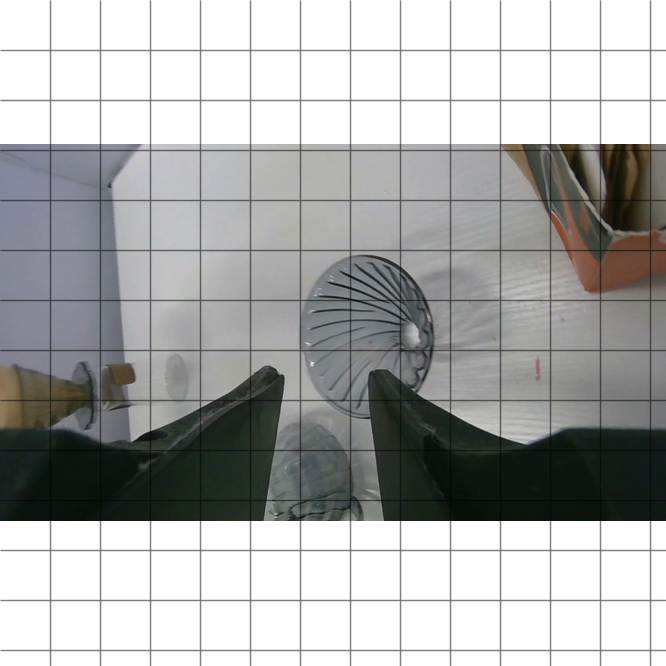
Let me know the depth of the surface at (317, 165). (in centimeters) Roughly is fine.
It's roughly 36cm from the lens.
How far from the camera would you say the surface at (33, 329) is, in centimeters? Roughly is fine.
Around 70cm.
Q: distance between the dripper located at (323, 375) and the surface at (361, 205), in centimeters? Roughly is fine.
Around 17cm, point to point.
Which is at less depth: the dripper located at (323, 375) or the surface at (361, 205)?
The dripper located at (323, 375) sits closer.
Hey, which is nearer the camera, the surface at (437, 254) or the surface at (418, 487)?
The surface at (418, 487) is closer.
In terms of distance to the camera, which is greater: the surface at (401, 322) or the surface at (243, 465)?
Looks like the surface at (401, 322).
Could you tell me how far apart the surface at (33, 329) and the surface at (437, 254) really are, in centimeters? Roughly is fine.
Close to 83cm.
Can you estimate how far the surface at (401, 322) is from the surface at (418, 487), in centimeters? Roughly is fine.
That's roughly 21cm.
